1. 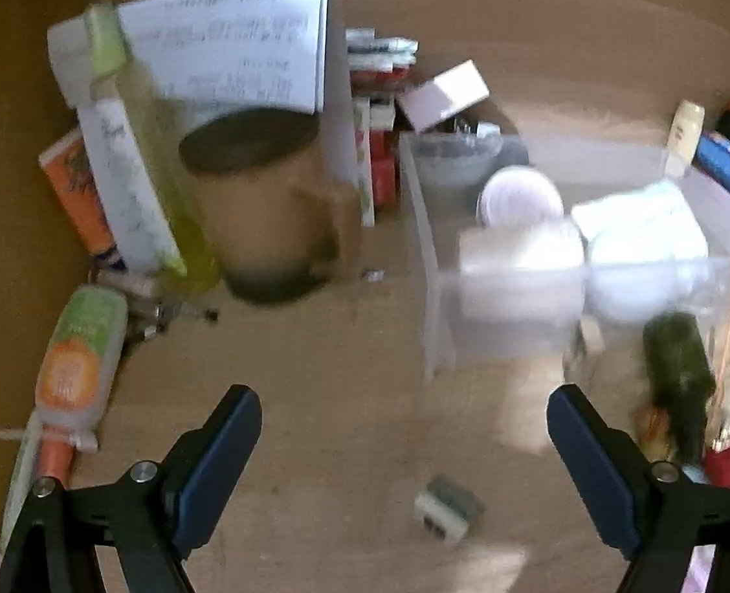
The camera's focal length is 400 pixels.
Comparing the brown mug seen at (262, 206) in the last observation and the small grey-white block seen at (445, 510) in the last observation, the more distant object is the brown mug.
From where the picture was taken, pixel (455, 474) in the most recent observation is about 0.178 m away.
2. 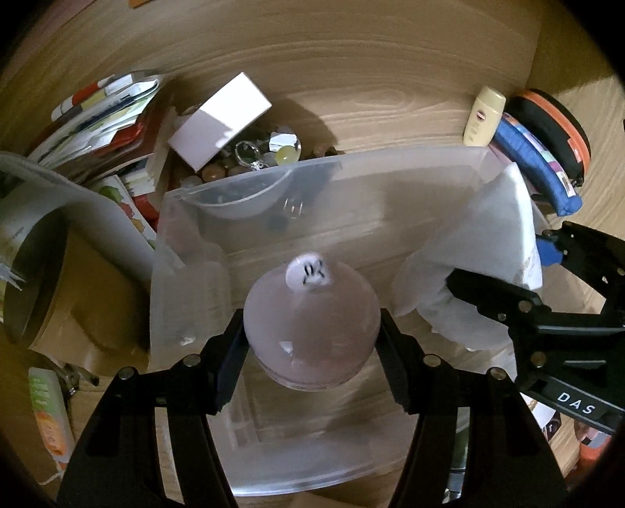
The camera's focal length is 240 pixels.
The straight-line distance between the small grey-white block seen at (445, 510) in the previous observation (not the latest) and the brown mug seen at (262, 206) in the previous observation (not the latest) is 0.176 m.
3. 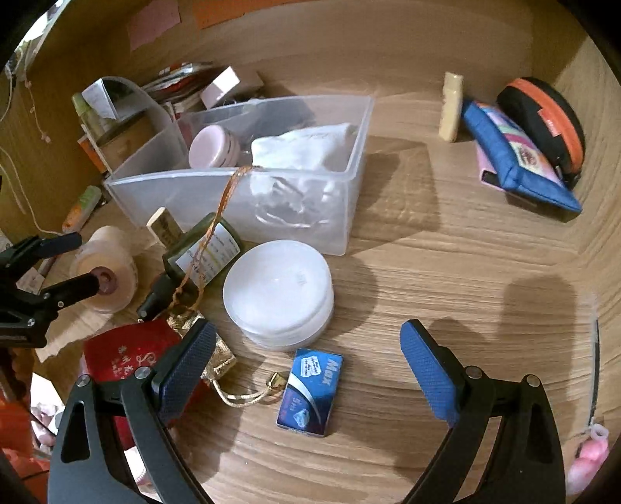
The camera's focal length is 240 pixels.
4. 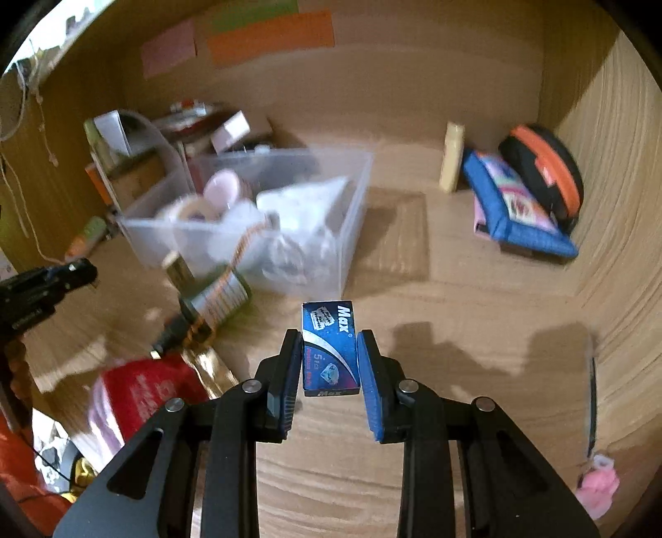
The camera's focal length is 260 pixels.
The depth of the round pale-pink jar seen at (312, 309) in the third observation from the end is 0.085 m.
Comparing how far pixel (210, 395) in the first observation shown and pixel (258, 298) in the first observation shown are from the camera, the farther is pixel (258, 298) in the first observation shown.
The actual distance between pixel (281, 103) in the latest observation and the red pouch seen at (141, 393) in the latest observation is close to 0.413 m.
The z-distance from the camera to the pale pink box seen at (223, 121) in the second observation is 0.135 m.
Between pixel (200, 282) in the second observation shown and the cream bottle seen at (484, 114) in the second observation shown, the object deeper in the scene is the cream bottle seen at (484, 114) in the second observation shown.
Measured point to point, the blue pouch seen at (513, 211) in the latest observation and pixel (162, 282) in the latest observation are 0.383 m apart.
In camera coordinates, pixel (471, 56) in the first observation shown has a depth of 0.327 m.
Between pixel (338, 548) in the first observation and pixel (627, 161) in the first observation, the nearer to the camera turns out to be pixel (338, 548) in the first observation.
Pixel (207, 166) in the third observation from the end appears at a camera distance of 0.156 m.
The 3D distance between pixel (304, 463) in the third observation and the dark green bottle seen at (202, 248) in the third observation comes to 0.138 m.
